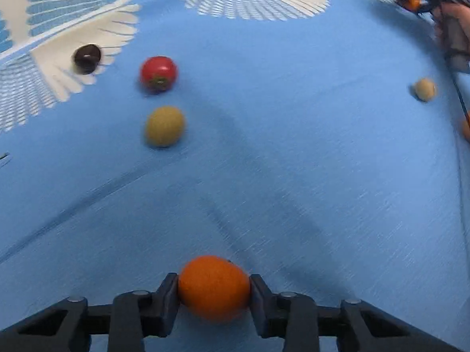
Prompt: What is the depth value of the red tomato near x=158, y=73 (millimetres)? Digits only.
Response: 211

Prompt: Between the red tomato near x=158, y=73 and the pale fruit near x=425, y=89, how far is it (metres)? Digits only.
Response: 0.277

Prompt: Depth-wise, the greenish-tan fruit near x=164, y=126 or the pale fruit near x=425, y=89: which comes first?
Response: greenish-tan fruit

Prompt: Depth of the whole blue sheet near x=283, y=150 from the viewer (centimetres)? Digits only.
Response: 20.2

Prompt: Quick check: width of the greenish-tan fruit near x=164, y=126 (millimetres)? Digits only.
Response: 27

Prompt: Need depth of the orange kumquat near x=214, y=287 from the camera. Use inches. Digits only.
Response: 4.9

